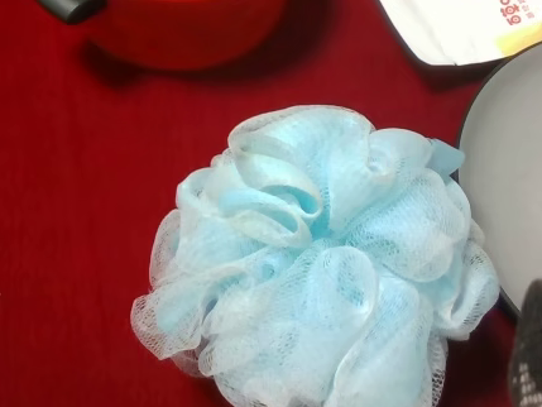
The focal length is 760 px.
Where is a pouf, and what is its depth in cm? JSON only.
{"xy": [320, 273], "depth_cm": 27.9}
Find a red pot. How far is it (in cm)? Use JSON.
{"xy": [185, 22], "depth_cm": 40.6}
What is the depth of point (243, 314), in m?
0.279
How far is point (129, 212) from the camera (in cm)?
40.3
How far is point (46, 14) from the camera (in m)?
0.478
